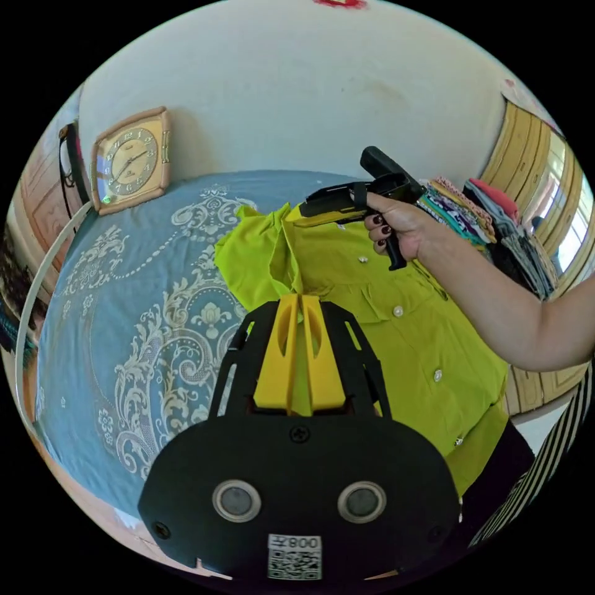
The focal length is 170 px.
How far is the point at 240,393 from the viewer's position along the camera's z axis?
63 millimetres

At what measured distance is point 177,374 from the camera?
196 mm

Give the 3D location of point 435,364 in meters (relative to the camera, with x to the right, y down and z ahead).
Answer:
(0.237, 0.107, 0.242)

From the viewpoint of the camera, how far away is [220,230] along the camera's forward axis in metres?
0.366

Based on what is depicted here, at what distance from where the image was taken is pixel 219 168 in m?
0.550

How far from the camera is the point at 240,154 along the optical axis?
52.8cm

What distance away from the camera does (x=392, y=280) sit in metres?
0.336

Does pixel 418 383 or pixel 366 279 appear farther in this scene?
pixel 366 279

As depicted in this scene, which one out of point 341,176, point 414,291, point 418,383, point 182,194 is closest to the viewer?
point 418,383

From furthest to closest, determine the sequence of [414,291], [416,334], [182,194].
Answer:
1. [182,194]
2. [414,291]
3. [416,334]

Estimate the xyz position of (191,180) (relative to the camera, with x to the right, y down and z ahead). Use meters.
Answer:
(-0.434, -0.486, 0.509)

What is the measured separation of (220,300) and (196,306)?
0.140 ft

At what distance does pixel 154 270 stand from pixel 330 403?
15.67 inches

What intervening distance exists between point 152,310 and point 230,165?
66.9cm

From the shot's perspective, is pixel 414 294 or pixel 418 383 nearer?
pixel 418 383

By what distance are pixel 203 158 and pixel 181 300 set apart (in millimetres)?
652

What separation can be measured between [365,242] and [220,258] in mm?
329

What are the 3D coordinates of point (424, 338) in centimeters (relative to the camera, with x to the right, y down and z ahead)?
(22.5, 6.4, 26.8)

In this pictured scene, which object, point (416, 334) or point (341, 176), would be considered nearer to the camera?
point (416, 334)

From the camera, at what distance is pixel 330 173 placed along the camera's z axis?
0.663m

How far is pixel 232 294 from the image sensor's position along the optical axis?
0.282m

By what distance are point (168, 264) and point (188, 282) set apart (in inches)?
3.22

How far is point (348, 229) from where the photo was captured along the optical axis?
1.330ft
